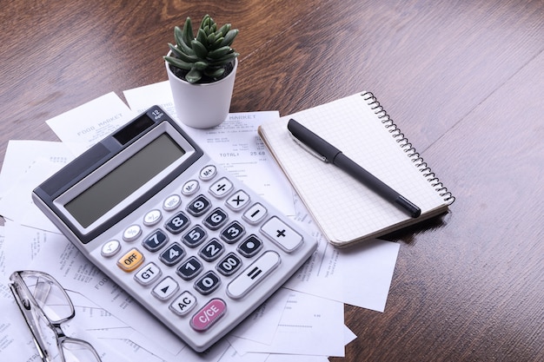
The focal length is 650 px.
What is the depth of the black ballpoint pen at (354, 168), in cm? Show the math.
Edge pixels: (287, 126), (419, 216)
Actual size across the line of sight: about 21.9 cm
Apparent size = sqrt((419 - 287)^2 + (216 - 126)^2) = 160 px
Depth = focal length * actual size / apparent size = 650 * 21.9 / 160 = 89.0 cm
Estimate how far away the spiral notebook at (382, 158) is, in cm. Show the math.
Edge pixels: (318, 105), (398, 229)
Actual size across the line of sight: about 20.4 cm
Apparent size = sqrt((398 - 318)^2 + (229 - 105)^2) = 148 px
Depth = focal length * actual size / apparent size = 650 * 20.4 / 148 = 89.6 cm
